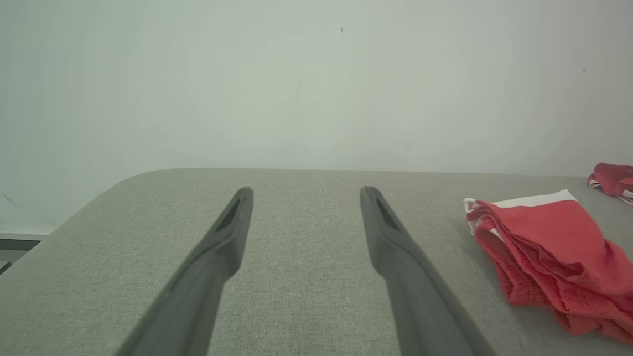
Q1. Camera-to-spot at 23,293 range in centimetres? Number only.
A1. 22.9

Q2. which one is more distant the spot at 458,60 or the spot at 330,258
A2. spot at 458,60

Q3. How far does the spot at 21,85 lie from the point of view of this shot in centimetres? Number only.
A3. 55.1

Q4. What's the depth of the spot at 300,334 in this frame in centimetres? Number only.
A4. 21.0

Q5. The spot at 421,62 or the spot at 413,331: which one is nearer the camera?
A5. spot at 413,331

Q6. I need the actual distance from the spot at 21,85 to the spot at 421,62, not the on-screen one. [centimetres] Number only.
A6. 89.5

